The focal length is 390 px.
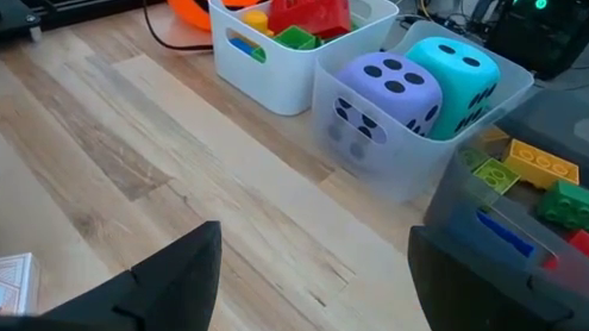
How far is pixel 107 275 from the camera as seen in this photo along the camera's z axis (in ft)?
0.84

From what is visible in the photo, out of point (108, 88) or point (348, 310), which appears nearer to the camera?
point (348, 310)

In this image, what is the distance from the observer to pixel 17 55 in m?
0.41

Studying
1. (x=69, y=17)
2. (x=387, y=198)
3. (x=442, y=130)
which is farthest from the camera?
(x=69, y=17)

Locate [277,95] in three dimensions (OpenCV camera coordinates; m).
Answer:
(-0.017, -0.071, 0.396)

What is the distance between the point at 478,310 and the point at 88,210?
11.41 inches

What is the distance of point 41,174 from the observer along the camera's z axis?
30.6 centimetres

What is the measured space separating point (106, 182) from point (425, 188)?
0.889 ft

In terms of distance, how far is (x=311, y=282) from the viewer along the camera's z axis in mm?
280

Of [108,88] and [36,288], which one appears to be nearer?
[36,288]

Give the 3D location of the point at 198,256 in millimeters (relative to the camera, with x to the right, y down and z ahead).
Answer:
(-21, 20, 82)

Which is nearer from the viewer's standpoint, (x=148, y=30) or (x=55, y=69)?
(x=55, y=69)

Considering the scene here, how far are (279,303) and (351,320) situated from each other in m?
0.05

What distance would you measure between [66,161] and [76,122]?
0.173 ft

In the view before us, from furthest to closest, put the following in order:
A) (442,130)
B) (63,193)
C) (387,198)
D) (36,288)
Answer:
1. (442,130)
2. (387,198)
3. (63,193)
4. (36,288)

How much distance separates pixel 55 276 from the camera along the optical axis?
0.818 feet

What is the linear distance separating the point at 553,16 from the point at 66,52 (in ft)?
9.12

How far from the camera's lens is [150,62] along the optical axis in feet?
1.46

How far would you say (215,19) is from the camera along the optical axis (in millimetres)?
401

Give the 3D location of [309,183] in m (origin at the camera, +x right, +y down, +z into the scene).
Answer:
(0.014, 0.017, 0.349)

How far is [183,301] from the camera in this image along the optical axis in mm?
75

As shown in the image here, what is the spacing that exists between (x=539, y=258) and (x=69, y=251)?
1.048 ft

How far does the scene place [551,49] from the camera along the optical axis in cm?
245.8
